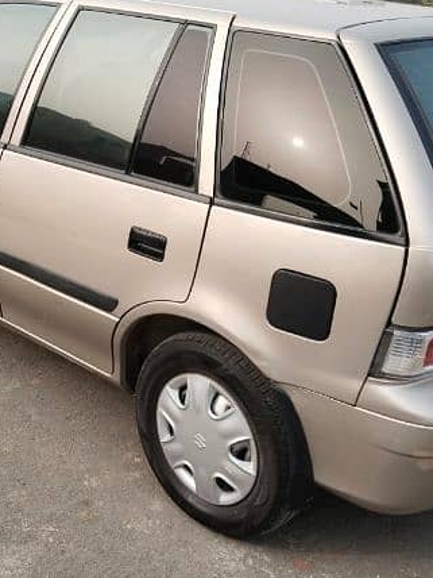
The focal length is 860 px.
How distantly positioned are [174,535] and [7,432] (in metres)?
0.87

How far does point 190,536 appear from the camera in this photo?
2879mm

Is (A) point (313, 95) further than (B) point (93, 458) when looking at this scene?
No

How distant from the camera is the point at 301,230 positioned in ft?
8.04

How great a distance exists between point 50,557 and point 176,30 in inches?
69.7

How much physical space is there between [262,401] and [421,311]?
557mm

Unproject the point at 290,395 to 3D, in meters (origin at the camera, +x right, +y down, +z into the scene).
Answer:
(0.22, 0.31, 2.54)

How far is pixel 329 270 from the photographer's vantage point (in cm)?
238

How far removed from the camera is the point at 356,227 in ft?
7.77

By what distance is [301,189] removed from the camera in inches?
98.0

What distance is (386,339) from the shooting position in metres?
2.34

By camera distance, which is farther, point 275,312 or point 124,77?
point 124,77

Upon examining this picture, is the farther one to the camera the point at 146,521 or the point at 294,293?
the point at 146,521

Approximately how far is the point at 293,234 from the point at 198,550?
1097mm

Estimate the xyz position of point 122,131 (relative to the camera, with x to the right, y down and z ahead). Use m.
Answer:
(-0.33, -0.55, 2.96)

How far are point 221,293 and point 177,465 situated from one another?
2.25 feet

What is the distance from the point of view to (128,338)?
3.00 m

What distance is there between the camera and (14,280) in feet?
10.9

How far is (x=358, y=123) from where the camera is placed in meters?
2.42

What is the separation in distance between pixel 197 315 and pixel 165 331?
1.02 ft

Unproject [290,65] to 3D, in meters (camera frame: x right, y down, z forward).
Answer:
(0.23, -0.68, 2.59)
